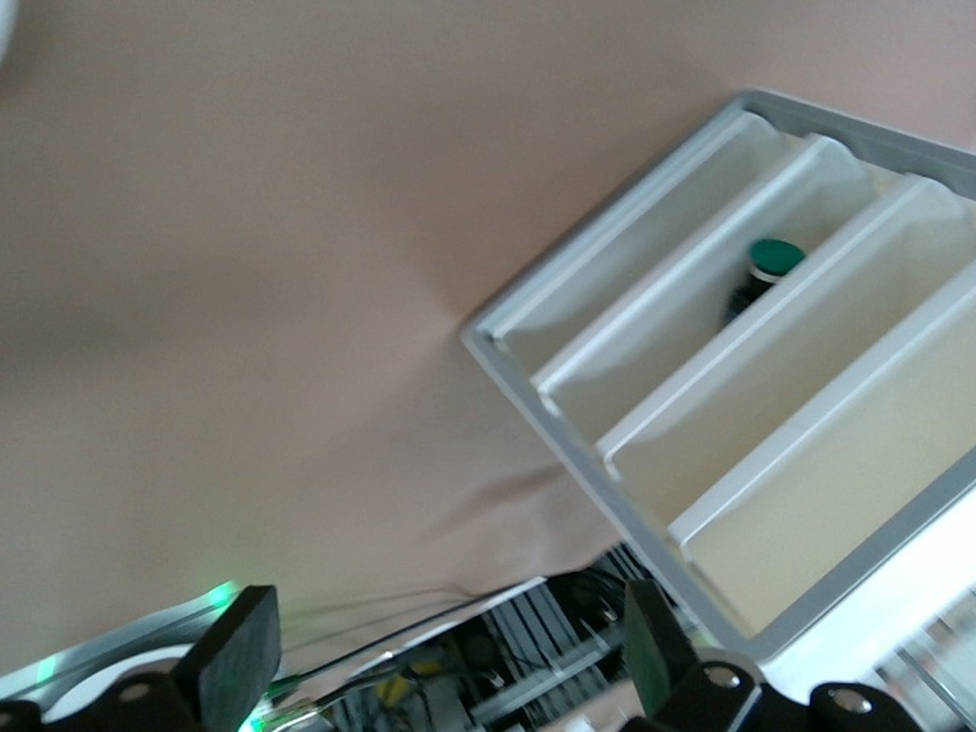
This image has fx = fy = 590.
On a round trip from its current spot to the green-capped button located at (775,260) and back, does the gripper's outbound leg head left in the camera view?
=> no
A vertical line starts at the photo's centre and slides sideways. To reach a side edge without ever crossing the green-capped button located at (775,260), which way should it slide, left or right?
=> left
